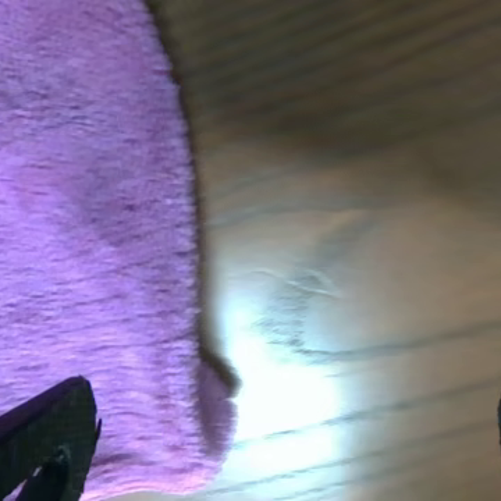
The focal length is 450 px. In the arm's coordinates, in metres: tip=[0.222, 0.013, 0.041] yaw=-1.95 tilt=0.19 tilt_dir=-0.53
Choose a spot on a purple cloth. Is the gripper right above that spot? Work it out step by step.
Purple cloth: pixel (24, 258)
Where the gripper would land: (286, 314)
Error right in the image ~ -0.081 m
Error up in the image ~ 0.020 m
Image right, in the arm's axes = (cos(yaw), sin(yaw)) = (cos(-1.95), sin(-1.95)) = (-0.370, -0.929)
Image up, in the arm's axes = (-sin(yaw), cos(yaw)) = (0.929, -0.370)
Move = error right * image right + error up * image up = -0.081 * (-0.370, -0.929) + 0.020 * (0.929, -0.370) = (0.049, 0.068) m
Goal = tip + move = (0.222, 0.013) + (0.049, 0.068) = (0.271, 0.081) m
Length of the move = sqrt(0.049**2 + 0.068**2) = 0.084 m
Lined up (within 0.02 m)? 0.084 >= 0.02, so no
